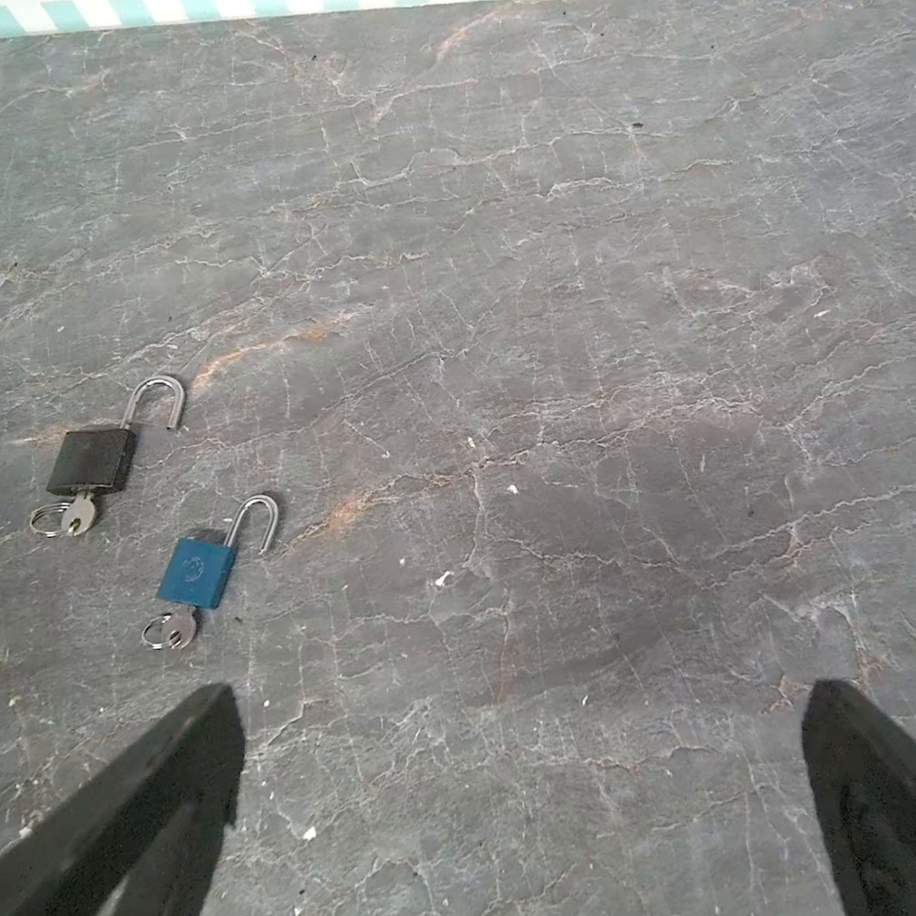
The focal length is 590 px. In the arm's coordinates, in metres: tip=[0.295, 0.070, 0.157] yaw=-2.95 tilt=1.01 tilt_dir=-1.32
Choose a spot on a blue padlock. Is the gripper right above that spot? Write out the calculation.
Blue padlock: at (196, 569)
Going straight down, the gripper lands at: (556, 752)
Error right in the image: about -0.151 m
Error up in the image: about 0.066 m
Image right, in the arm's axes = (cos(yaw), sin(yaw)) = (cos(-2.95), sin(-2.95)) = (-0.982, -0.190)
Image up, in the arm's axes = (-sin(yaw), cos(yaw)) = (0.190, -0.982)
Move = error right * image right + error up * image up = -0.151 * (-0.982, -0.190) + 0.066 * (0.190, -0.982) = (0.161, -0.036) m
Target = tip + move = (0.295, 0.070) + (0.161, -0.036) = (0.456, 0.034) m
Length of the move = sqrt(0.161^2 + (-0.036)^2) = 0.165 m
Lined up (within 0.02 m)? 0.165 >= 0.02, so no
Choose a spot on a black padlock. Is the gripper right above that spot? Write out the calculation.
Black padlock: at (92, 458)
Going straight down, the gripper lands at: (556, 752)
Error right in the image: about -0.217 m
Error up in the image: about 0.117 m
Image right, in the arm's axes = (cos(yaw), sin(yaw)) = (cos(-2.95), sin(-2.95)) = (-0.982, -0.190)
Image up, in the arm's axes = (-sin(yaw), cos(yaw)) = (0.190, -0.982)
Move = error right * image right + error up * image up = -0.217 * (-0.982, -0.190) + 0.117 * (0.190, -0.982) = (0.235, -0.074) m
Target = tip + move = (0.295, 0.070) + (0.235, -0.074) = (0.530, -0.004) m
Length of the move = sqrt(0.235^2 + (-0.074)^2) = 0.246 m
Lined up (within 0.02 m)? 0.246 >= 0.02, so no
